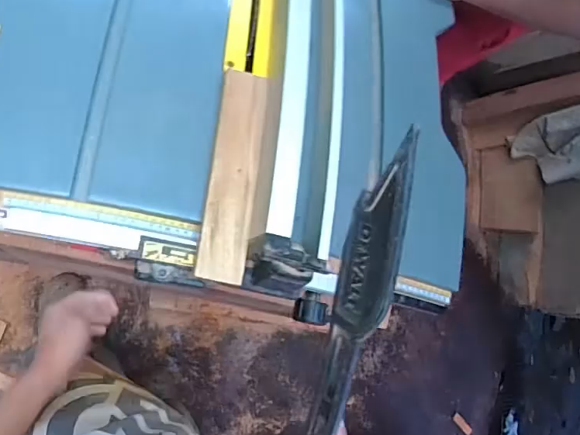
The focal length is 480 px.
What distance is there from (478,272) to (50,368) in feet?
5.404

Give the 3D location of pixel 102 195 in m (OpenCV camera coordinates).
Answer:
(-0.200, -0.028, 0.491)

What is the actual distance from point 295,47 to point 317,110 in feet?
0.329

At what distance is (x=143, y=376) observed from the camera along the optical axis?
1252mm

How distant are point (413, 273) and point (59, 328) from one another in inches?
17.67

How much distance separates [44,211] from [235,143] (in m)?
0.225

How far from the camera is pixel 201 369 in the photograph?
133.0 cm

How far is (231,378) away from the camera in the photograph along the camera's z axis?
4.458ft

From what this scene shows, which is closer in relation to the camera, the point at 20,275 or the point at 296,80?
the point at 296,80

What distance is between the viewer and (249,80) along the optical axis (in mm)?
564

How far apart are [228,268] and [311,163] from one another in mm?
171

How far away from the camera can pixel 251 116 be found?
54.7cm

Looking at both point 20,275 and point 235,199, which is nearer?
point 235,199

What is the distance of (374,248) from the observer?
0.325m

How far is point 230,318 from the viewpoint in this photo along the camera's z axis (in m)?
1.390

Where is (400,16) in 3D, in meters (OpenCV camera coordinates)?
(0.195, -0.316, 0.700)

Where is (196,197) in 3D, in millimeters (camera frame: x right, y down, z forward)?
(-104, -22, 530)

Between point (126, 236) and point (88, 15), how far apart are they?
0.930 ft

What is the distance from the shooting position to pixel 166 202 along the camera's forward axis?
0.517m

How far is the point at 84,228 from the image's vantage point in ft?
1.588
